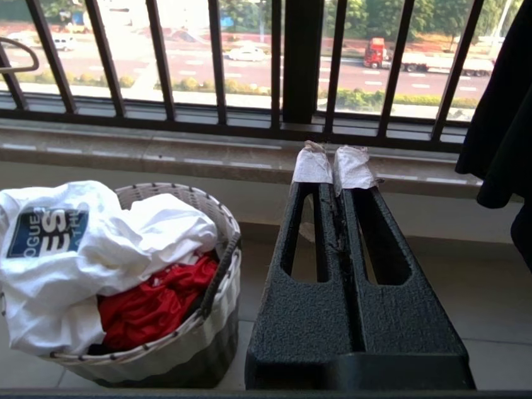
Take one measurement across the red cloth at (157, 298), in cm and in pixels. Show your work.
Actual size ≈ 8.6 cm
Opposite edges: (148, 279), (173, 331)
Size in pixels = √((173 − 148)² + (331 − 279)²) = 58 px
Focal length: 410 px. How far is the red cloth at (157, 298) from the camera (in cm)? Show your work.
Distance = focal length × actual size / size in pixels = 410 × 8.6 / 58 = 60.8 cm
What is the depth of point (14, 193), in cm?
69.4
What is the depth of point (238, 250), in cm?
68.7
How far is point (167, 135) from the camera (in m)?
1.017
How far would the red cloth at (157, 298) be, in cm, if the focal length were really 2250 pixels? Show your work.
Distance = focal length × actual size / size in pixels = 2250 × 8.6 / 58 = 333.6 cm
